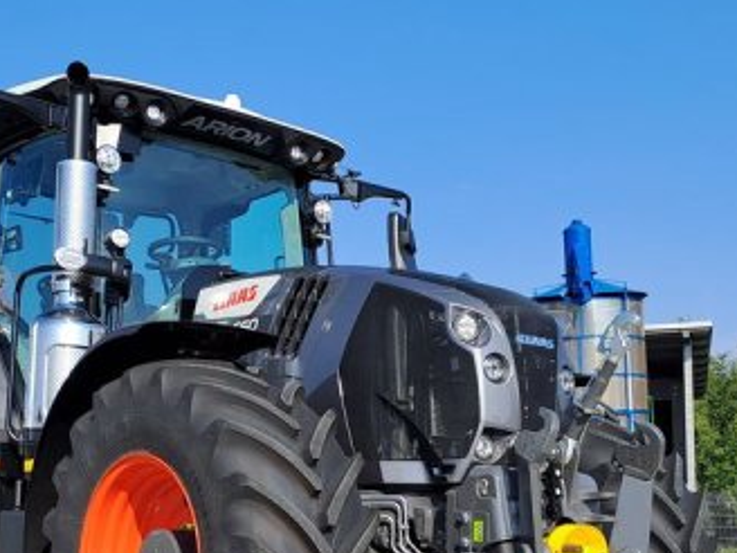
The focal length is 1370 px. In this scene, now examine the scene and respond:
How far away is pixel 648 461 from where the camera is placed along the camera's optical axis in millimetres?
5542

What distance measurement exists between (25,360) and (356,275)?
182cm

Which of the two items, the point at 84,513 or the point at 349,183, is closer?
the point at 84,513

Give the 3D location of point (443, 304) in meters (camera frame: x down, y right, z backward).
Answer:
(0.11, 0.29, -5.37)

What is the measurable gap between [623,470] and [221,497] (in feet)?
5.34

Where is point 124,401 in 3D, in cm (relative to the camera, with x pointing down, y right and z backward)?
(47, -92, -509)

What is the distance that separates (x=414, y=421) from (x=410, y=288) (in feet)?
1.74

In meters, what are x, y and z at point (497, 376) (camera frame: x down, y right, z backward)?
(0.39, 0.50, -5.35)

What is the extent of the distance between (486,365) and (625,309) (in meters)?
13.3

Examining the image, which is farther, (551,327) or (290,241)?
(290,241)

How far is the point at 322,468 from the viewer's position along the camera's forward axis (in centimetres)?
453

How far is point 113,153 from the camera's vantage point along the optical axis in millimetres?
6226

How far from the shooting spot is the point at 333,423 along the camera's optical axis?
4812mm

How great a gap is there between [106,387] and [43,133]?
71.9 inches

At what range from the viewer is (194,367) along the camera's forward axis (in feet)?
16.1

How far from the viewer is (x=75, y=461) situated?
529cm

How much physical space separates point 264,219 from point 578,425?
2247 millimetres

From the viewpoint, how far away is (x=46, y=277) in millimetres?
6456

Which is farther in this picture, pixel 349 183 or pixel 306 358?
pixel 349 183

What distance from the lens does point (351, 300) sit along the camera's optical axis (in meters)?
5.38

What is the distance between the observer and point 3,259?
6845mm
